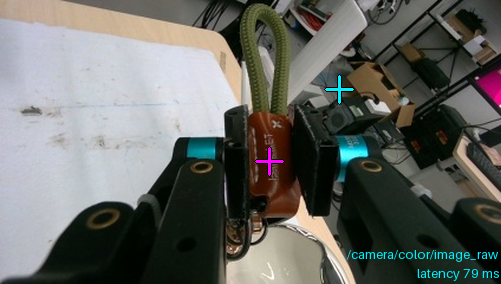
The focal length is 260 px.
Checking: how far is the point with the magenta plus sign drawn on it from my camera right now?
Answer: It's about 104 millimeters away.
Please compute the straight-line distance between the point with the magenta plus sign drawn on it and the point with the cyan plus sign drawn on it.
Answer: Around 2655 millimeters.
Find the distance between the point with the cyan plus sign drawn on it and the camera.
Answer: About 2547 millimeters.
